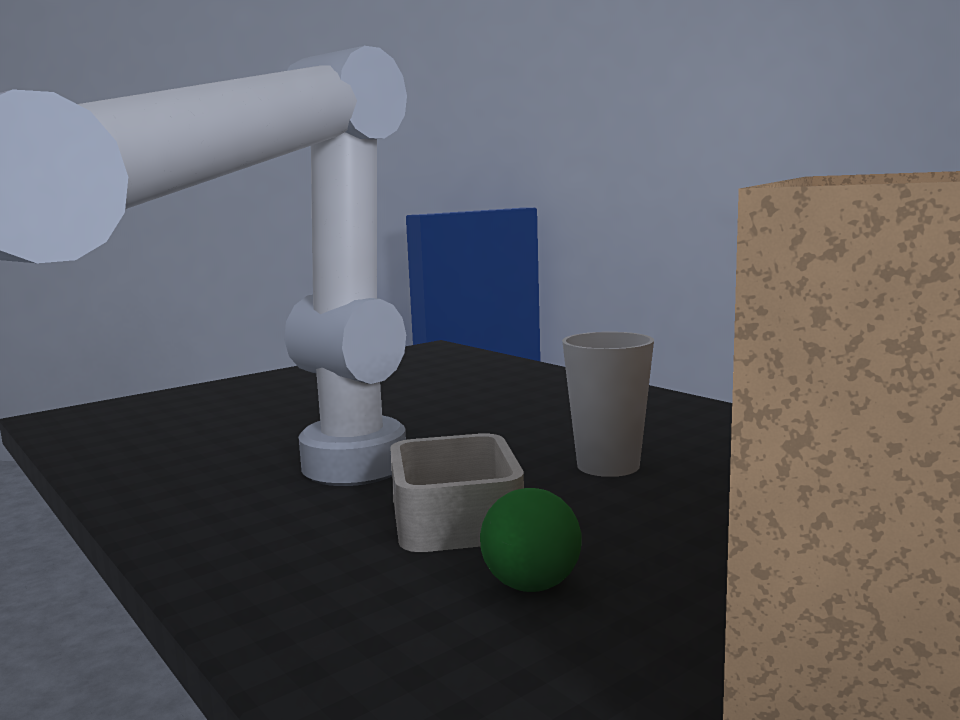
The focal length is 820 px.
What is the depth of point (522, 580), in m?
0.437
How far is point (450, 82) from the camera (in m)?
2.818
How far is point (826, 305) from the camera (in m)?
0.248
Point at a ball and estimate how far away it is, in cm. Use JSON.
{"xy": [530, 539], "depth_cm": 43.1}
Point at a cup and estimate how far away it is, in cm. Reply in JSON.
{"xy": [608, 398], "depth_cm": 60.9}
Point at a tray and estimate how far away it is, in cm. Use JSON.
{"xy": [453, 502], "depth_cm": 50.8}
